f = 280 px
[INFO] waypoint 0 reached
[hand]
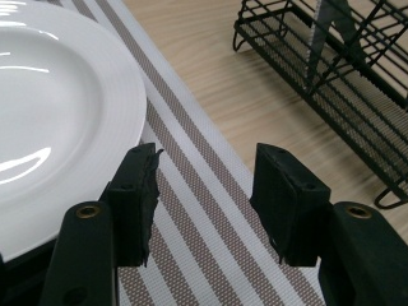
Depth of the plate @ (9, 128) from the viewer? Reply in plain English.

Along the camera's viewing axis, the plate @ (9, 128) is 18.8 centimetres out.

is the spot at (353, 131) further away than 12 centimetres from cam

Yes.

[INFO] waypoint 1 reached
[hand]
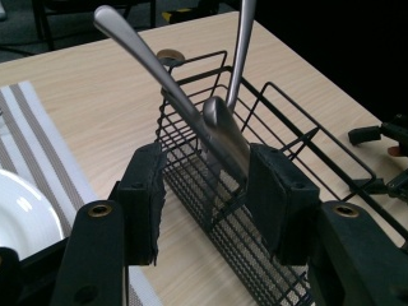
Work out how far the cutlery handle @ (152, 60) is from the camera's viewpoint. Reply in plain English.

From the look of it, the cutlery handle @ (152, 60) is 21.0 centimetres from the camera.

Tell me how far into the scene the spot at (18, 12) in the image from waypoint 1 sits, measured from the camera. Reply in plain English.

The depth of the spot at (18, 12) in the image from waypoint 1 is 142.6 centimetres.

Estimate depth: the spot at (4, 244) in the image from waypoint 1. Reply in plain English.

The estimated depth of the spot at (4, 244) in the image from waypoint 1 from the camera is 23.8 centimetres.

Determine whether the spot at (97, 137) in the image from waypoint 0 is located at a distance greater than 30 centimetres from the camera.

No.

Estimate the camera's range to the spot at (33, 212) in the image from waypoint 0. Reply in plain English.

Measured from the camera, the spot at (33, 212) in the image from waypoint 0 is 14.3 centimetres away.

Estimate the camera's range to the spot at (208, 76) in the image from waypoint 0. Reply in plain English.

The camera is separated from the spot at (208, 76) in the image from waypoint 0 by 26.0 centimetres.

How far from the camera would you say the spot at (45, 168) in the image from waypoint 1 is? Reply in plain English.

The range from the camera to the spot at (45, 168) in the image from waypoint 1 is 29.9 centimetres.

